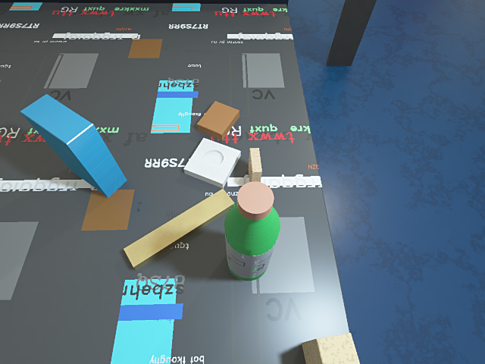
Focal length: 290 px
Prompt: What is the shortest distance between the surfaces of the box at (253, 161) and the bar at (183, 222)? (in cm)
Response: 3.4

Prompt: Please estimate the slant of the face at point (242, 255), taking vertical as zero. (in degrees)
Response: 0

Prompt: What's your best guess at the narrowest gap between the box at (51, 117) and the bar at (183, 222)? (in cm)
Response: 9.1

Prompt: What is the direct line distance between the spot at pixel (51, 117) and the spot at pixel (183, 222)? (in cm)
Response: 20.4

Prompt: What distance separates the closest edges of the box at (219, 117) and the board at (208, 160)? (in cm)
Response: 1.5

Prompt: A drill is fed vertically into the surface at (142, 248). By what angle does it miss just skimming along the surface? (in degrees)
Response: 90

